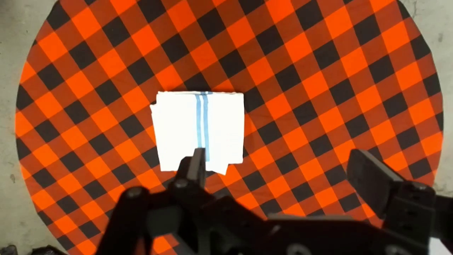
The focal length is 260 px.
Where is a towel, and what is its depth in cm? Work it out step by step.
Pixel: (197, 117)
Edge pixels: (154, 131), (243, 134)
Span in the image = sqrt((243 - 154)^2 + (134 - 131)^2) = 89 px
Physical span ≈ 18.1 cm
Depth = focal length * physical span / span in the image = 260 * 18.1 / 89 = 52.9 cm
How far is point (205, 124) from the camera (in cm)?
52.2
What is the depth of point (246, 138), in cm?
54.4
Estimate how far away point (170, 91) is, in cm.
49.2
